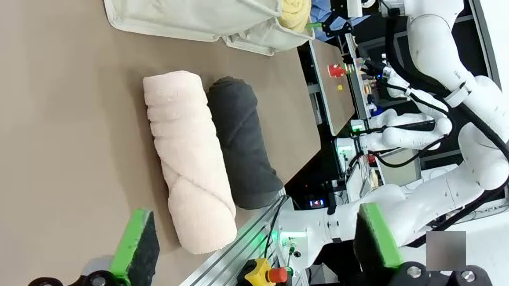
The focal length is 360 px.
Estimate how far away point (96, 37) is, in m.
0.378
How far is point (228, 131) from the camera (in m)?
0.539
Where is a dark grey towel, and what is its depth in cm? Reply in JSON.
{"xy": [255, 184], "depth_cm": 53.9}
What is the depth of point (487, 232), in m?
3.503
